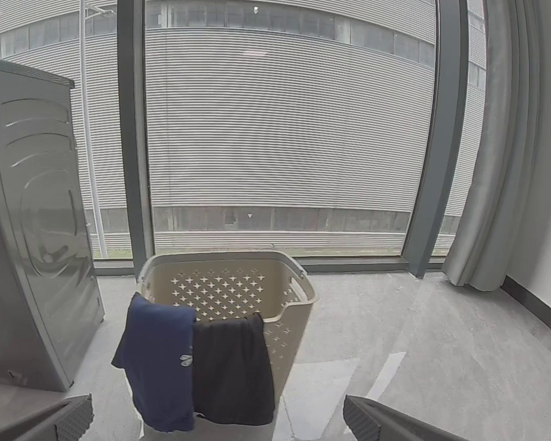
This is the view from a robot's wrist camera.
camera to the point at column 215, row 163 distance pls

1199 millimetres from the camera.

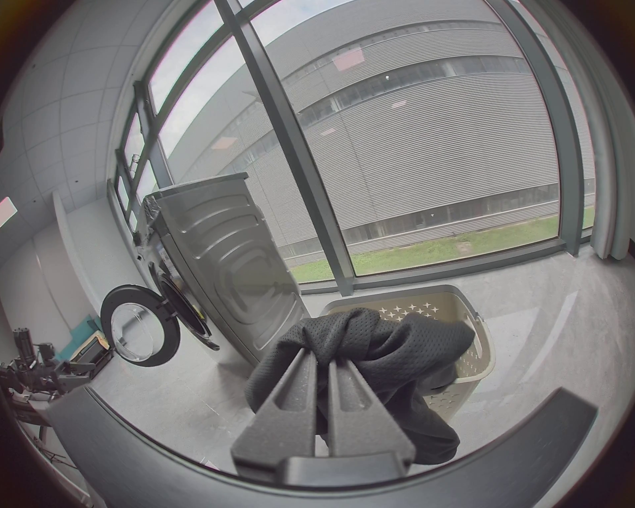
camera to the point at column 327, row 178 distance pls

920 millimetres from the camera.

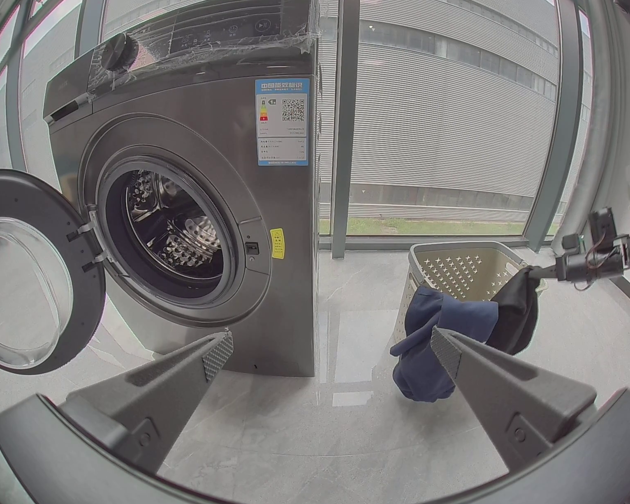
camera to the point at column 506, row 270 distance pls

546 millimetres from the camera.

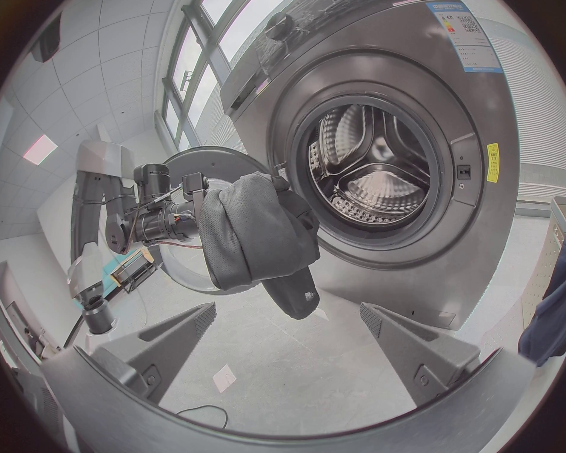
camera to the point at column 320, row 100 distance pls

223 millimetres from the camera.

